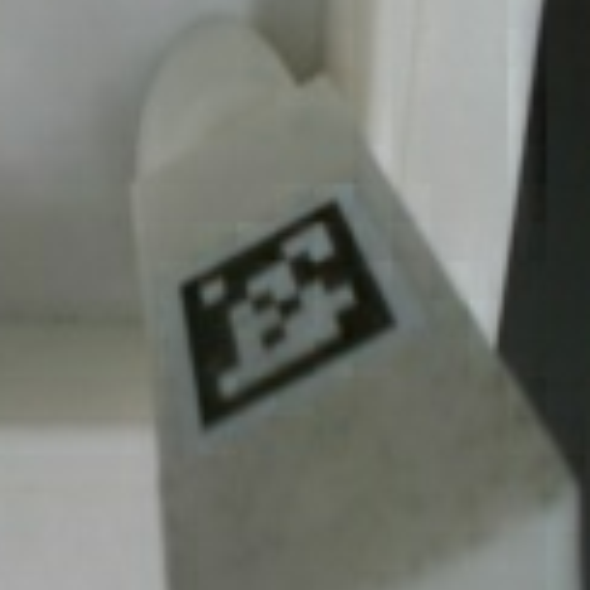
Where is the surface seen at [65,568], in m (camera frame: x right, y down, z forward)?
(-0.040, 0.027, 0.131)

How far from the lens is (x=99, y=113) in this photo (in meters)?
0.14

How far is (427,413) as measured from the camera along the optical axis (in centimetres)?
7.0

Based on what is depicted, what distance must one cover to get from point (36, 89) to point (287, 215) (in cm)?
6.4

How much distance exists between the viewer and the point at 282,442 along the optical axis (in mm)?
73

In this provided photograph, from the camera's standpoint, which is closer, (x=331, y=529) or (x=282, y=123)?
(x=331, y=529)

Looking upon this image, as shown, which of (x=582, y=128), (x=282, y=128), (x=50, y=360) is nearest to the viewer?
(x=282, y=128)

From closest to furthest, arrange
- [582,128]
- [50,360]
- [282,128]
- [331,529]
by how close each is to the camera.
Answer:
[331,529]
[282,128]
[50,360]
[582,128]

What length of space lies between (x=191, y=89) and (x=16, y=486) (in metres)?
0.05

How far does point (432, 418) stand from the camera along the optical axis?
0.230ft

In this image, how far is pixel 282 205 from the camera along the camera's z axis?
98 millimetres

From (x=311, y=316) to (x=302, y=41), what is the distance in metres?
0.07

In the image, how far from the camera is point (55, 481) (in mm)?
128

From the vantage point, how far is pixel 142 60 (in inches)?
5.56

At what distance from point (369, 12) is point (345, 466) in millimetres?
67

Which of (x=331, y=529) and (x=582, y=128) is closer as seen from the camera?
(x=331, y=529)

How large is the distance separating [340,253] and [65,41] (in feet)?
0.23

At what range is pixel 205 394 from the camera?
0.08 meters

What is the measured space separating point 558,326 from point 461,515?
0.413ft

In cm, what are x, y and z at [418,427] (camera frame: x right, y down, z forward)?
(1.1, 0.7, 7.0)

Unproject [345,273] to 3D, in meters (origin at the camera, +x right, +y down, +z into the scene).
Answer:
(0.006, -0.001, 0.086)

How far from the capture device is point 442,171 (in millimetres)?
132
